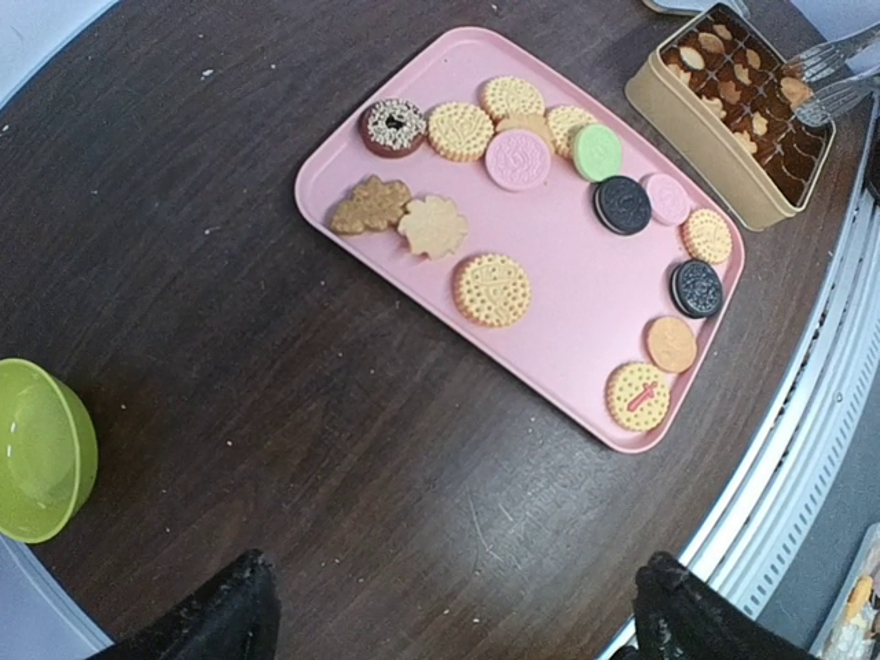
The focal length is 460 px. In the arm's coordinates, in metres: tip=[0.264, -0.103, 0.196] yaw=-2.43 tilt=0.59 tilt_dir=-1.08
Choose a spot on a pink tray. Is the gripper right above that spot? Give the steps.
Pink tray: pixel (600, 282)
Where the gripper would land: (411, 475)
Offset right in the image ~ 0.129 m
Offset up in the image ~ 0.130 m
Image right, in the arm's axes = (cos(yaw), sin(yaw)) = (cos(-2.43), sin(-2.43)) = (-0.757, -0.653)
Image up, in the arm's axes = (-sin(yaw), cos(yaw)) = (0.653, -0.757)
Move = offset right * image right + offset up * image up = 0.129 * (-0.757, -0.653) + 0.130 * (0.653, -0.757) = (-0.013, -0.183) m
New position = tip + move = (0.264, -0.103) + (-0.013, -0.183) = (0.251, -0.286) m
Length of the move = sqrt((-0.013)**2 + (-0.183)**2) = 0.183 m
Lined up (within 0.02 m)? 0.183 >= 0.02, so no
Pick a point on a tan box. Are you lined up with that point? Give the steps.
Tan box: pixel (767, 186)
Where the gripper would land: (411, 475)
Offset right in the image ~ 0.274 m
Offset up in the image ~ 0.212 m
Image right, in the arm's axes = (cos(yaw), sin(yaw)) = (cos(-2.43), sin(-2.43)) = (-0.757, -0.653)
Image up, in the arm's axes = (-sin(yaw), cos(yaw)) = (0.653, -0.757)
Move = offset right * image right + offset up * image up = 0.274 * (-0.757, -0.653) + 0.212 * (0.653, -0.757) = (-0.069, -0.339) m
New position = tip + move = (0.264, -0.103) + (-0.069, -0.339) = (0.195, -0.442) m
Length of the move = sqrt((-0.069)**2 + (-0.339)**2) = 0.346 m
Lined up (within 0.02 m)? 0.346 >= 0.02, so no
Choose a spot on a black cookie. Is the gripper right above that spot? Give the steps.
Black cookie: pixel (622, 202)
Where the gripper would land: (411, 475)
Offset right in the image ~ 0.148 m
Offset up in the image ~ 0.190 m
Image right, in the arm's axes = (cos(yaw), sin(yaw)) = (cos(-2.43), sin(-2.43)) = (-0.757, -0.653)
Image up, in the arm's axes = (-sin(yaw), cos(yaw)) = (0.653, -0.757)
Move = offset right * image right + offset up * image up = 0.148 * (-0.757, -0.653) + 0.190 * (0.653, -0.757) = (0.012, -0.240) m
New position = tip + move = (0.264, -0.103) + (0.012, -0.240) = (0.276, -0.343) m
Length of the move = sqrt(0.012**2 + (-0.240)**2) = 0.240 m
Lined up (within 0.02 m)? 0.240 >= 0.02, so no
